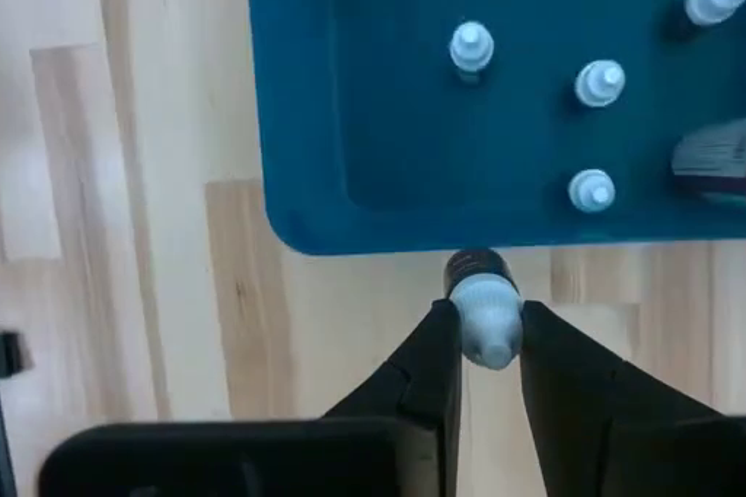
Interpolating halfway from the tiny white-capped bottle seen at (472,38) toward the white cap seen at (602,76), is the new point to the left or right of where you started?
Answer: right
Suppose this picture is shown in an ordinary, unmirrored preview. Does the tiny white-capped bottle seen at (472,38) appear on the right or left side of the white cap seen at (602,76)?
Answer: left
